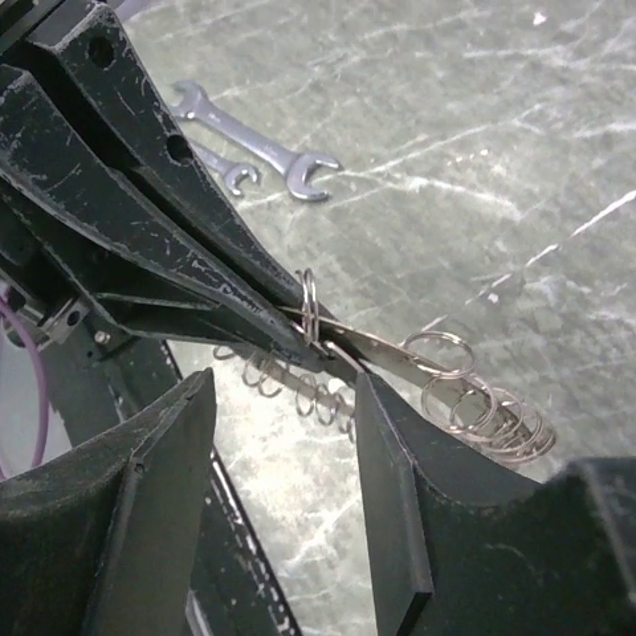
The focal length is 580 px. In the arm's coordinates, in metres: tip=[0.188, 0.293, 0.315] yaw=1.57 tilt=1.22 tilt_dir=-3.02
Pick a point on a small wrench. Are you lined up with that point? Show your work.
Small wrench: pixel (294, 164)
Going straight down, the gripper lands at: (431, 467)
Error right in the picture ≈ -0.106 m
Error up in the picture ≈ 0.271 m
Picture right, in the arm's axes = (cos(yaw), sin(yaw)) = (cos(1.57), sin(1.57)) = (0.001, 1.000)
Picture up, in the arm's axes = (-sin(yaw), cos(yaw)) = (-1.000, 0.001)
Move = error right × picture right + error up × picture up = -0.106 × (0.001, 1.000) + 0.271 × (-1.000, 0.001) = (-0.271, -0.106) m
Goal = tip + move = (0.188, 0.293) + (-0.271, -0.106) = (-0.083, 0.187) m
Length of the move = √((-0.271)² + (-0.106)²) = 0.291 m
Lined up (within 0.02 m)? 0.291 ≥ 0.02, so no
